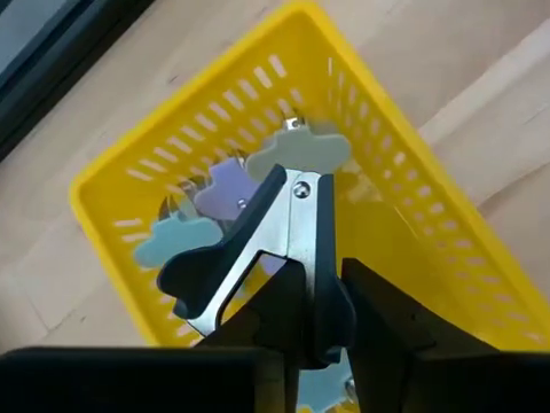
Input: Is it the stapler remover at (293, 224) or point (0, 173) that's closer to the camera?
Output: The stapler remover at (293, 224), by the look of it.
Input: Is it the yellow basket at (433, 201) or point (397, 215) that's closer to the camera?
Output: The yellow basket at (433, 201), by the look of it.
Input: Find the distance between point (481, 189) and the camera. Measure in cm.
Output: I'd say 16 centimeters.
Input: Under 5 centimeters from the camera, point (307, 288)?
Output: no
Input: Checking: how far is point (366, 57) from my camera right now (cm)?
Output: Close to 17 centimeters.
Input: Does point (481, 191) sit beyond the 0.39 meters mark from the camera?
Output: no
